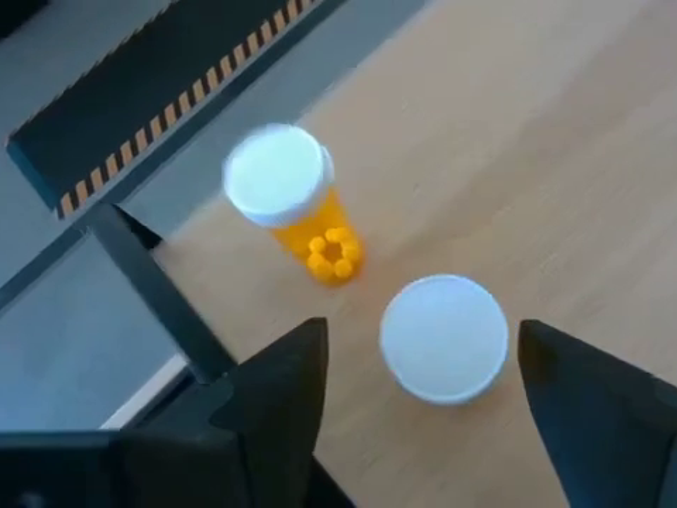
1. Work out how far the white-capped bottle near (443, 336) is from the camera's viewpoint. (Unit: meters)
Close to 0.088 m.
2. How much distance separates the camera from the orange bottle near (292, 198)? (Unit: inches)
About 4.3 in from the camera.
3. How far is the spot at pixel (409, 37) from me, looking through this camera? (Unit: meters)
The depth is 0.201 m.
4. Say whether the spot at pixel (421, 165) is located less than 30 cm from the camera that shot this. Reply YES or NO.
YES
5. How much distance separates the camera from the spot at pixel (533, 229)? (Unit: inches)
It's 6.1 in away.
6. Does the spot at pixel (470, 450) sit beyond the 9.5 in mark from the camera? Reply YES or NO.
NO
